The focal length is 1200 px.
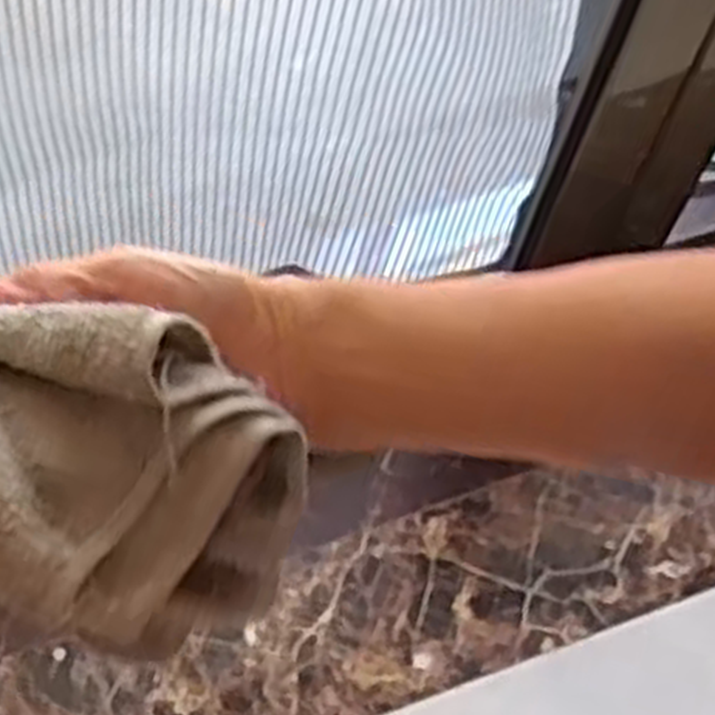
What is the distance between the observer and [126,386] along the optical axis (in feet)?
1.198

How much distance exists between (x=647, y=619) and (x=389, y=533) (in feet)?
0.731

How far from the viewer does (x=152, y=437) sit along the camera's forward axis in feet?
1.233

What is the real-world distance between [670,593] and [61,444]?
77.2 centimetres

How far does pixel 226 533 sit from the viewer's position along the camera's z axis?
397 millimetres

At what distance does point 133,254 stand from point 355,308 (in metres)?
0.082

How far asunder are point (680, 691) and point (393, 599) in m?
0.236

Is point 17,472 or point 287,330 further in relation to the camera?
point 287,330

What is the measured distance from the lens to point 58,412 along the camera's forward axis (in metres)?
0.376

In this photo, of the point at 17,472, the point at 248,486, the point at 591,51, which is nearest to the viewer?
the point at 17,472

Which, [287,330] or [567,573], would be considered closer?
[287,330]

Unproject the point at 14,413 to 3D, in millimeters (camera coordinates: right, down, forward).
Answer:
(-109, 18, 371)

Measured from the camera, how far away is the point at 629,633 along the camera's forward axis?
3.287 feet

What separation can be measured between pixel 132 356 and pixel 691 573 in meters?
0.781

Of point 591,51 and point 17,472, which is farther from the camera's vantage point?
point 591,51

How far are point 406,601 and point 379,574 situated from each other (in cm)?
3.1

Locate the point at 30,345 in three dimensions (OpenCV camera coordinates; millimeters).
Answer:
(-104, -4, 374)

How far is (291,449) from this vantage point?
0.396 m

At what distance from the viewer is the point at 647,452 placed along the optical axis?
1.451ft

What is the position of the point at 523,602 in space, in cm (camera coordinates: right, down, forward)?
(13.8, 20.6, 101.1)

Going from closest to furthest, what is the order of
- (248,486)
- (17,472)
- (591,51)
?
(17,472), (248,486), (591,51)

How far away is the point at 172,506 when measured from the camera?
37.6 centimetres

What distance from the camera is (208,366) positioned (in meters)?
0.400
